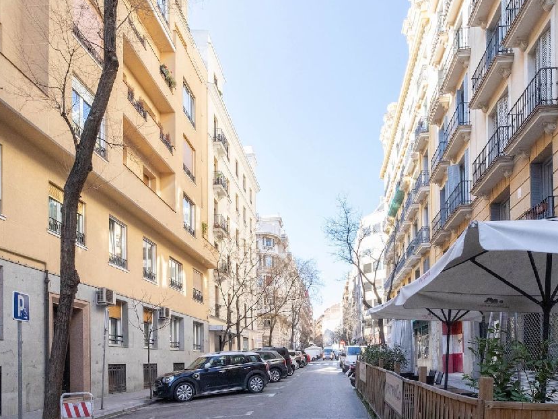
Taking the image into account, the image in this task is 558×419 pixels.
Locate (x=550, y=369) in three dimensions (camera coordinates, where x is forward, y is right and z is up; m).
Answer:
(5.39, 2.10, -1.24)

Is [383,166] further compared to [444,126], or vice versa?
[383,166]

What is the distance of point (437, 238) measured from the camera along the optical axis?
3105cm

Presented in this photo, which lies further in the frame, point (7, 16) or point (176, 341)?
point (176, 341)

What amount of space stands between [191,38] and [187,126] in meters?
4.87

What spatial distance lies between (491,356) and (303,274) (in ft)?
191

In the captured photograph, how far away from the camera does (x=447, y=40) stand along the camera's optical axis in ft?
102

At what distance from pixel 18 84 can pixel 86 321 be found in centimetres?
858

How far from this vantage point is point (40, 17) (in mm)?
18387

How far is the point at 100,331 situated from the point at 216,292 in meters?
24.6

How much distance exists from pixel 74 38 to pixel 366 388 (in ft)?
39.7

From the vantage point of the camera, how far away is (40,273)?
19.1m

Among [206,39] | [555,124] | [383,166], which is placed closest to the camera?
[555,124]

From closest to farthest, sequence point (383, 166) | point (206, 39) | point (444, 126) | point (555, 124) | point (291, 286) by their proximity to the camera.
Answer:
point (555, 124) < point (444, 126) < point (206, 39) < point (291, 286) < point (383, 166)

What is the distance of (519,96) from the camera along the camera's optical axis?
18.3 m

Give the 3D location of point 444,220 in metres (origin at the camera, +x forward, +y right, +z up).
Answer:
(29.37, 6.91, -0.46)

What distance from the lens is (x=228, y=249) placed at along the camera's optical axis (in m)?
49.1

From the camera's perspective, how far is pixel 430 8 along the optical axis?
121 ft

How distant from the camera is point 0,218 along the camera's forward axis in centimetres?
1686

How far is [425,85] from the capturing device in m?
38.7

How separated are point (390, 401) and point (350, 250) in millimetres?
32262

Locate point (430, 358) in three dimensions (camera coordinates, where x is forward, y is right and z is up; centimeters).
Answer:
(3580, 769, -755)

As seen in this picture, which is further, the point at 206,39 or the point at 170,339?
the point at 206,39
